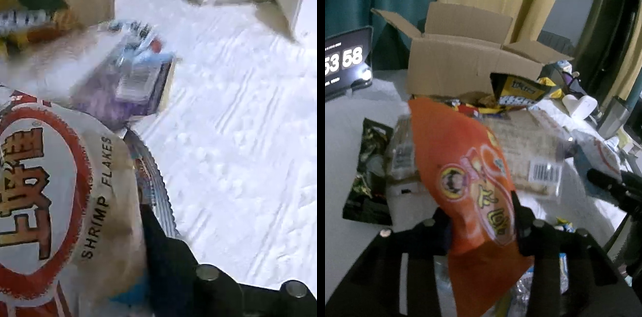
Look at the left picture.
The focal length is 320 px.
**Question:** Which one is more distant from the lens: the point at (136, 40) or the point at (239, 182)?
**Answer:** The point at (136, 40)

**Question:** Who is nearer to the camera, the point at (283, 110) or the point at (4, 111)?
**Answer:** The point at (4, 111)

**Question:** Camera-wise, the point at (286, 126) or the point at (170, 262), which is closer?
**Answer:** The point at (170, 262)

**Question:** Where along the depth axis is the point at (57, 272), counting from the camera?
**Answer:** 0.081 meters

